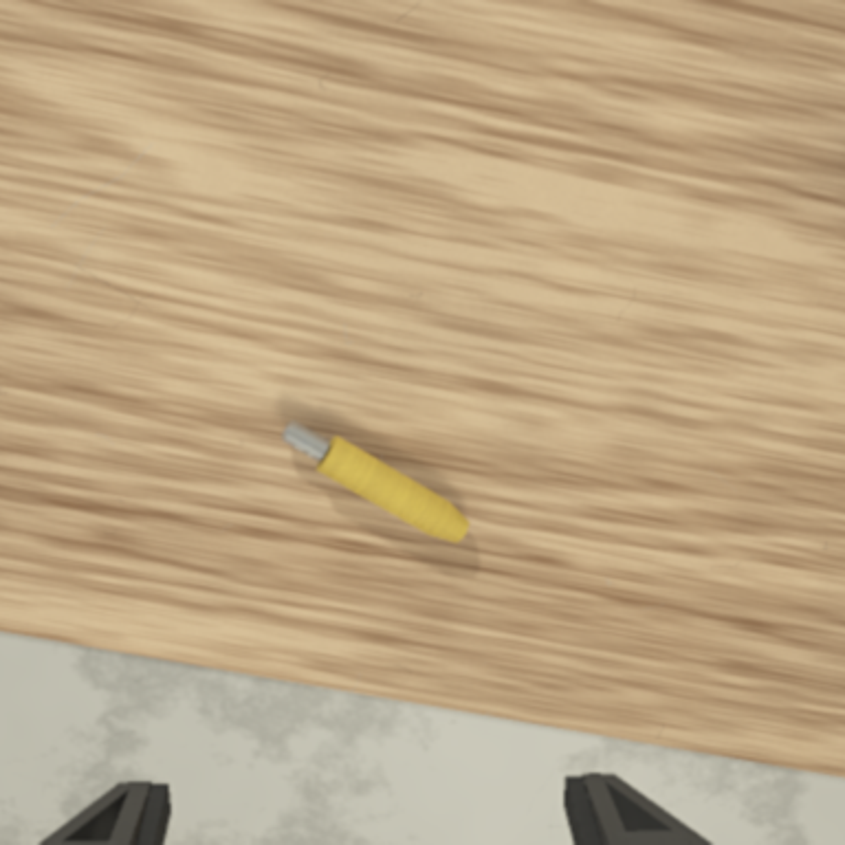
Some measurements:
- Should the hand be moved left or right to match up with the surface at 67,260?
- Left
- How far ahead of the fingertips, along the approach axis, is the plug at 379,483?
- 10.4 cm
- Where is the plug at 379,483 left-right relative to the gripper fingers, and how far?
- 0.4 cm right
